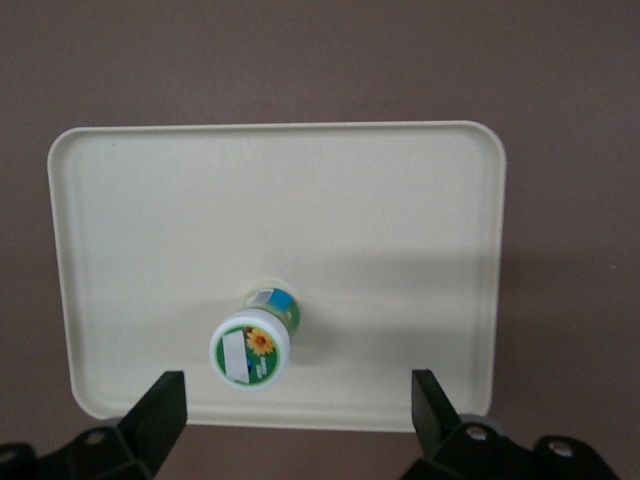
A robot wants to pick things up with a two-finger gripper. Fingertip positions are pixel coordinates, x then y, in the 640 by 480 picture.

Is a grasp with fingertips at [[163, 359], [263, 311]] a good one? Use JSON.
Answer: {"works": false, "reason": "finger_hits_object"}

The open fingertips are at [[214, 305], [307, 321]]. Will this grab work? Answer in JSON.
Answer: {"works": true}

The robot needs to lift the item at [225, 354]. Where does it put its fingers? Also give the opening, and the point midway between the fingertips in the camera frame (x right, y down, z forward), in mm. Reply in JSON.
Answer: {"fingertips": [[213, 311], [301, 364]], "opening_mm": 74, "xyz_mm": [-49, 71, 280]}

